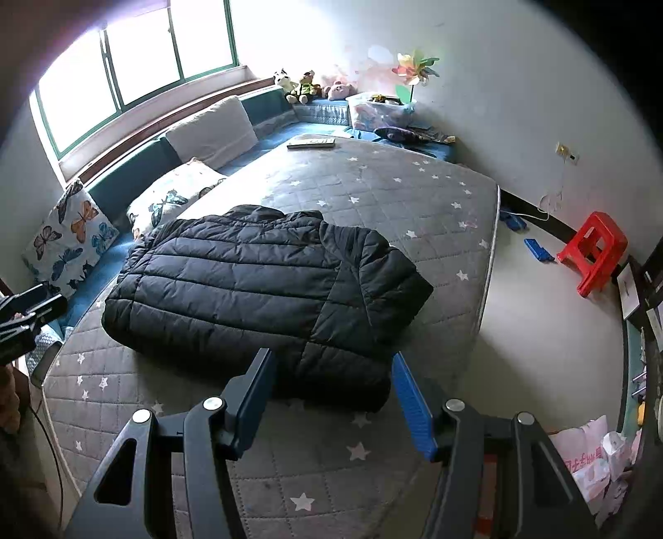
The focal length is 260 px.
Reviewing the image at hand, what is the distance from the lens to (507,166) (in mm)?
1352

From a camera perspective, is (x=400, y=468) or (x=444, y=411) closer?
(x=444, y=411)

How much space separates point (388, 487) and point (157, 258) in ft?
1.419

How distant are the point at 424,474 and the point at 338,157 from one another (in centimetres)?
74.0

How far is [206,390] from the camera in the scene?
11.24 inches

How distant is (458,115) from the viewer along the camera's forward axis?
4.426 ft

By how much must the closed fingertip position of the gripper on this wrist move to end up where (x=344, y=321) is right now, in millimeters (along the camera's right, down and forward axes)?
(11, -3, 117)

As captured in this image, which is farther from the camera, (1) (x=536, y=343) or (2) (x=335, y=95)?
(2) (x=335, y=95)

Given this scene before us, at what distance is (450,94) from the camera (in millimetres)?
1275

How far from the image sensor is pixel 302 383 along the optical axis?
230 mm

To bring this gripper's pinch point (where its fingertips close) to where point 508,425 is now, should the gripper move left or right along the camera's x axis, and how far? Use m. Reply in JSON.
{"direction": "right", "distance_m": 0.058}

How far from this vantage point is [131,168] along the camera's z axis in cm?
123.3

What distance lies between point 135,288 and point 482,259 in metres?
0.558

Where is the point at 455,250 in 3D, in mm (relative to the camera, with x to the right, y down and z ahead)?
(216, -63, 408)

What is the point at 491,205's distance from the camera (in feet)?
1.640

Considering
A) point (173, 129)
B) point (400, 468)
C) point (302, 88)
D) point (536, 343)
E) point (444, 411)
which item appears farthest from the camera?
point (302, 88)

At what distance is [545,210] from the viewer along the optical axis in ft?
4.319

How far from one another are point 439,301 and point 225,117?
2063mm

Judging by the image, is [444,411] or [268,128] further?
[268,128]

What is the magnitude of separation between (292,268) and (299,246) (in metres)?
0.042

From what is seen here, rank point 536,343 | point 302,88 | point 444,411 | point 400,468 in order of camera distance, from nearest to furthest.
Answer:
point 444,411 < point 400,468 < point 536,343 < point 302,88

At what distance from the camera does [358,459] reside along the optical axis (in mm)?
232

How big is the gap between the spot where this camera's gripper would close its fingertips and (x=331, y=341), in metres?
0.107

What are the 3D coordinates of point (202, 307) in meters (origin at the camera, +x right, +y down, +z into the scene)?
(-0.145, 0.024, 0.261)

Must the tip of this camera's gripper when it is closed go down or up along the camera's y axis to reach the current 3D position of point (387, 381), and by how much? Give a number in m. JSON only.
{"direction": "down", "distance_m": 0.051}

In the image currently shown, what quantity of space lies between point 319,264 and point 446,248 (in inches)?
9.78

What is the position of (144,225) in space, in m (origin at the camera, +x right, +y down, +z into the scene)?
(-0.993, -0.324, 1.058)
